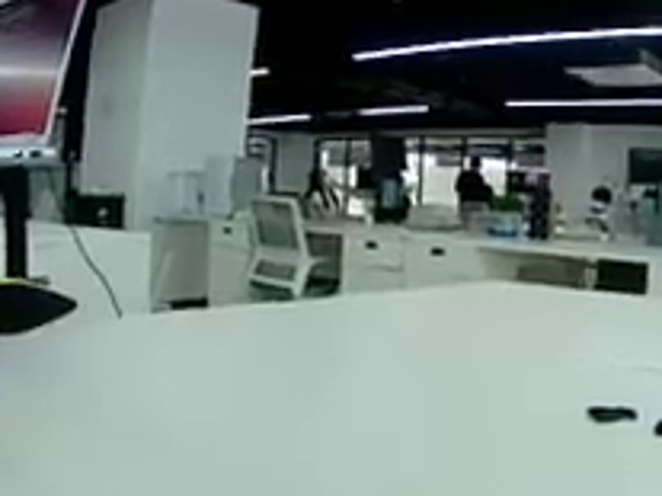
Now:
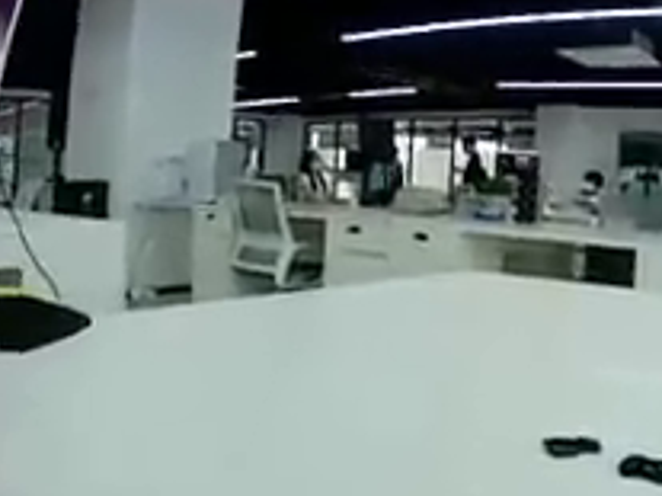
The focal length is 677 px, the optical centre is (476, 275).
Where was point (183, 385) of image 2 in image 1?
[256, 370]
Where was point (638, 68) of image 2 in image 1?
[646, 86]
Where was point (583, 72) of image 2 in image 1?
[592, 90]
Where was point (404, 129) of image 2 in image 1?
[414, 147]
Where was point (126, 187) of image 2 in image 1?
[142, 201]
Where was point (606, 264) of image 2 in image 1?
[618, 276]
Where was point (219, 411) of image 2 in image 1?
[295, 390]
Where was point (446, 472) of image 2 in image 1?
[506, 434]
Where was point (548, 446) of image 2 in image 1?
[590, 415]
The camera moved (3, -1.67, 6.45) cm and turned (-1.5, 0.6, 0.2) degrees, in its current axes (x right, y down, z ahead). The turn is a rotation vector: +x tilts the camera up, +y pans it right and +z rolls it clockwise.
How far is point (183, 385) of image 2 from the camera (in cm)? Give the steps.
In image 1: (256, 370)
Lens distortion: too large to triangulate
Depth: about 45.4 cm
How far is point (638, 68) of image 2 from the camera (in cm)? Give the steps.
In image 1: (646, 86)
Lens distortion: too large to triangulate
Depth: about 499.8 cm
